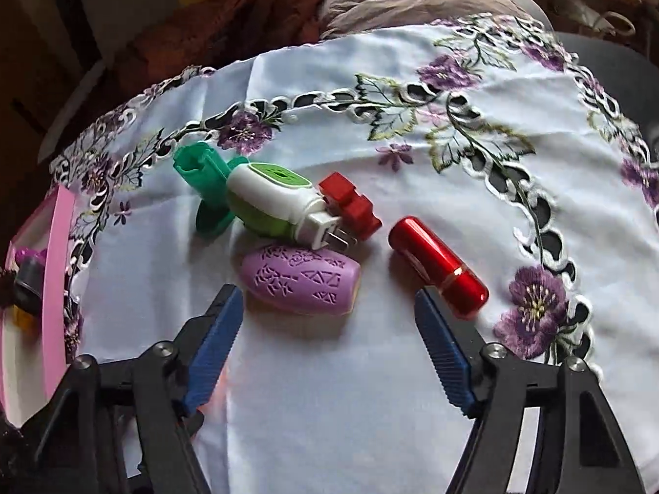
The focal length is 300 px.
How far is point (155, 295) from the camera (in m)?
0.20
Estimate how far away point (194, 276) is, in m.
0.21
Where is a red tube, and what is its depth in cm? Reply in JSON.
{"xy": [412, 238], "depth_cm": 17.1}
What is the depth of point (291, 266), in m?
0.17
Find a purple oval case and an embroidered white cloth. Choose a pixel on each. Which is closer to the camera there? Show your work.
Purple oval case: pixel (292, 278), depth ≈ 16.7 cm
Embroidered white cloth: pixel (471, 126), depth ≈ 22.8 cm
Depths: 16.7 < 22.8
Closer to the camera: purple oval case
